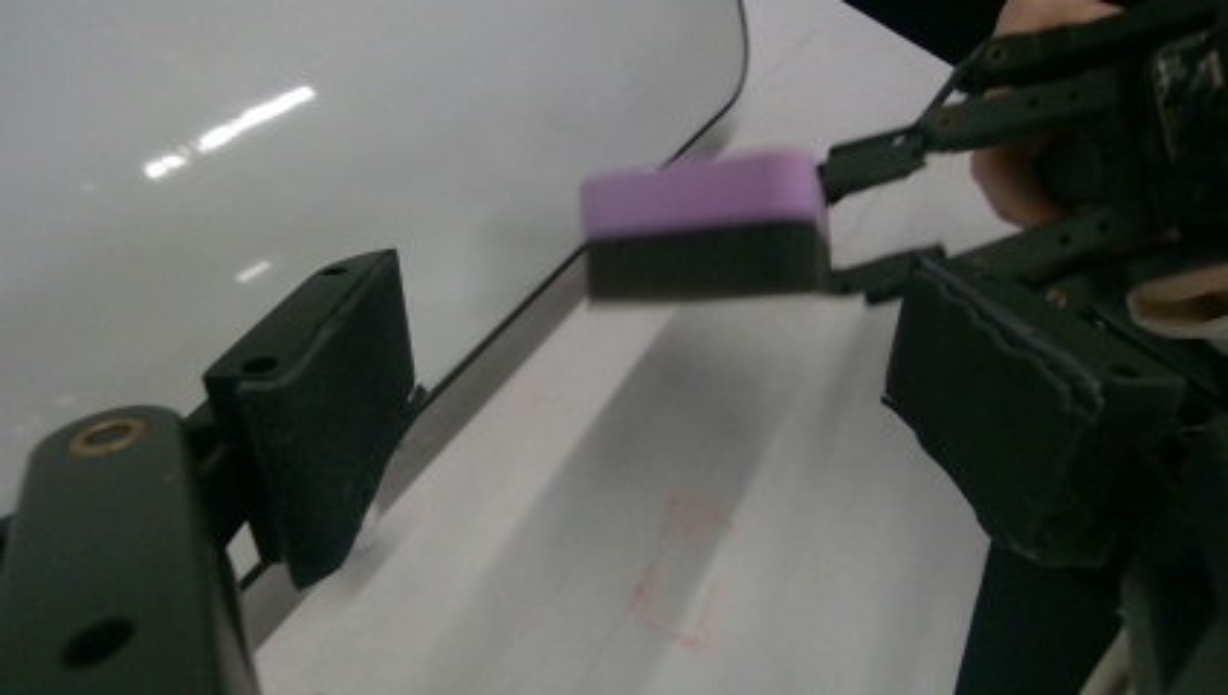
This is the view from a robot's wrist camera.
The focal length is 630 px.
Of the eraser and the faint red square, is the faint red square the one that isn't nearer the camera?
yes
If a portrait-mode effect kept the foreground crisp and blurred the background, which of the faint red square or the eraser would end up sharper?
the eraser
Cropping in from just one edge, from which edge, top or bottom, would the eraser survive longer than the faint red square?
bottom
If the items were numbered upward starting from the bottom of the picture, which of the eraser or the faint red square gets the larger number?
the eraser
